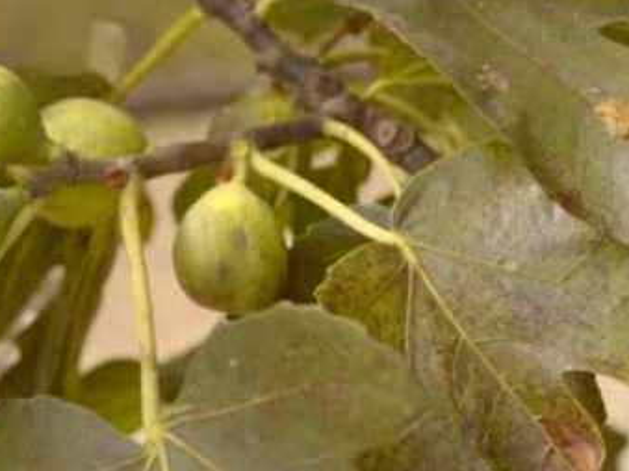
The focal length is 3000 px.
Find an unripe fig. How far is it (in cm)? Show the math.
Position in the image: (231, 251)
Endpoints: (219, 186), (242, 314)
Apparent size = √((242 − 219)² + (314 − 186)²) = 130 px
True size ≈ 3.8 cm
Depth = focal length × true size / apparent size = 3000 × 3.8 / 130 = 87.7 cm
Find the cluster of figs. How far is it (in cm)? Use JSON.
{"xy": [80, 130], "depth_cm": 91.8}
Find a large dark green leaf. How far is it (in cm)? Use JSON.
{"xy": [539, 19], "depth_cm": 91.7}
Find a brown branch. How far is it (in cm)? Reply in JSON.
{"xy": [269, 43], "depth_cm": 97.0}
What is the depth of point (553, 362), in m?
0.850
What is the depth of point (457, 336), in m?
0.863
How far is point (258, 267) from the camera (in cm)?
88.0
